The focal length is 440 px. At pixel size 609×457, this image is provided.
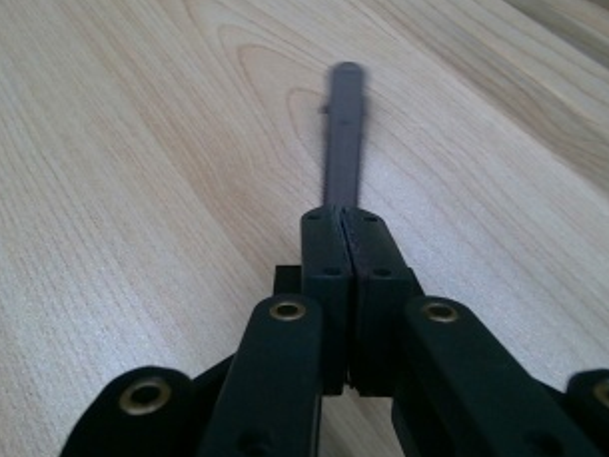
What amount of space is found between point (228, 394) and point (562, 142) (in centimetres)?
12.5

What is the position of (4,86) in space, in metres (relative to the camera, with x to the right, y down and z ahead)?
(-0.109, -0.051, 0.156)

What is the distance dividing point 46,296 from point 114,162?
0.045 metres

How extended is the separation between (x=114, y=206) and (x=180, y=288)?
3.5 cm

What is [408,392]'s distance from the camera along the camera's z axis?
0.238 feet

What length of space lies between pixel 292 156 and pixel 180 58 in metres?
0.062

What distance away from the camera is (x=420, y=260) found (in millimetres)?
115

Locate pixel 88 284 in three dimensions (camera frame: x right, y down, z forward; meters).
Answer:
(-0.058, 0.015, 0.116)

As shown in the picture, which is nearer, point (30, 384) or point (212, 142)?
point (30, 384)

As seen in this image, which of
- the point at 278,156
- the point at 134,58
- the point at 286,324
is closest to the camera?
the point at 286,324

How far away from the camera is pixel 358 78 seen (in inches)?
5.62

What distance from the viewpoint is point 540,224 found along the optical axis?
11.8cm

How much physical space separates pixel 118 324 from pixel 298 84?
94 mm

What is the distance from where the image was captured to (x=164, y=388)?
5.9 centimetres

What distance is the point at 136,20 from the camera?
169 millimetres

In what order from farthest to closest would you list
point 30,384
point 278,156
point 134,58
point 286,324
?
point 134,58
point 278,156
point 30,384
point 286,324

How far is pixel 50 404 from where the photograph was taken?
4.01 inches

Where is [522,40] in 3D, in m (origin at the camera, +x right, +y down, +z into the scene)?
(0.077, -0.066, 0.152)

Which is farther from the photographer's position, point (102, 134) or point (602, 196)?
point (102, 134)

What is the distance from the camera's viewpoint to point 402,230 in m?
0.119

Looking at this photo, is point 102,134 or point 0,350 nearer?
point 0,350

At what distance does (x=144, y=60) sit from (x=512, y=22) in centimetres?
13.4

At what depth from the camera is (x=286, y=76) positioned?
0.490 ft
